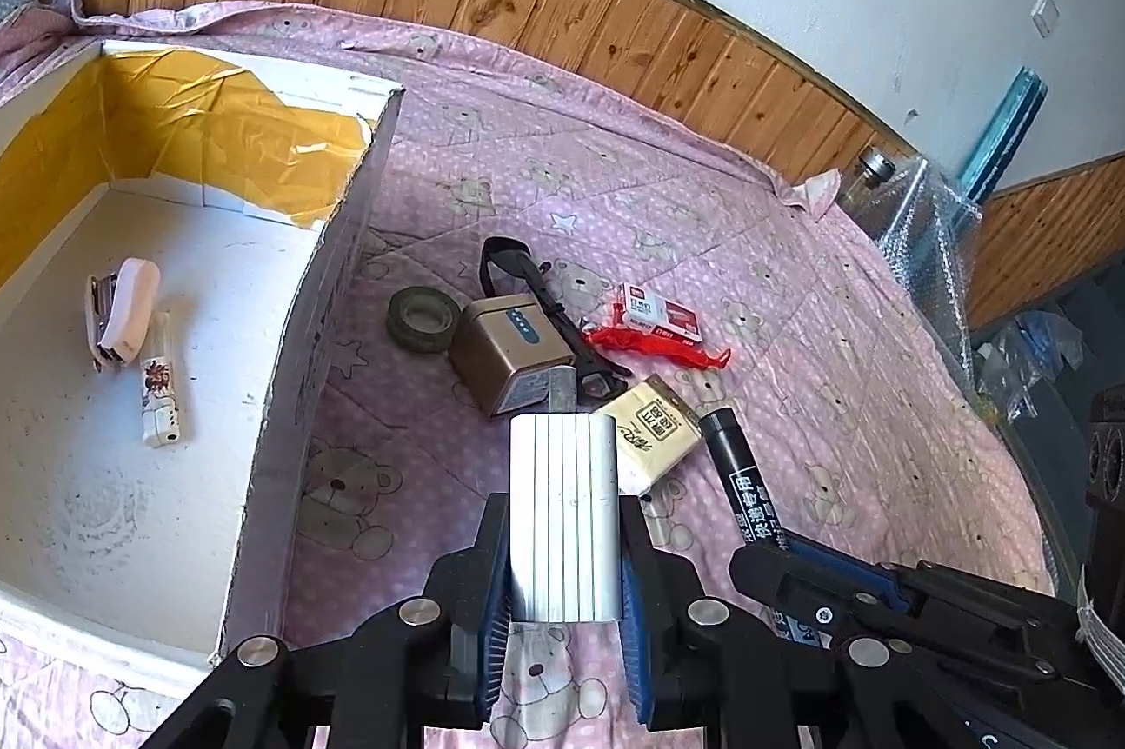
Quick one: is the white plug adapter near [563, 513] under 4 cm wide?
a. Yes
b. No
a.
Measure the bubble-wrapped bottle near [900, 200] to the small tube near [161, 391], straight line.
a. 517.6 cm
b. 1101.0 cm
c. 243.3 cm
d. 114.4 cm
d.
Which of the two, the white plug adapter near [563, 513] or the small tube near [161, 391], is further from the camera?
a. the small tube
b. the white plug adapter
a.
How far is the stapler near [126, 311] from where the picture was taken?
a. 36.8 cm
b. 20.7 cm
b.
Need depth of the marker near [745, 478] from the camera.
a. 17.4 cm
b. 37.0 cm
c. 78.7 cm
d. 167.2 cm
a.
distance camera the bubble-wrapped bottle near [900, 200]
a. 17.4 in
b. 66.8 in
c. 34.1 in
c.
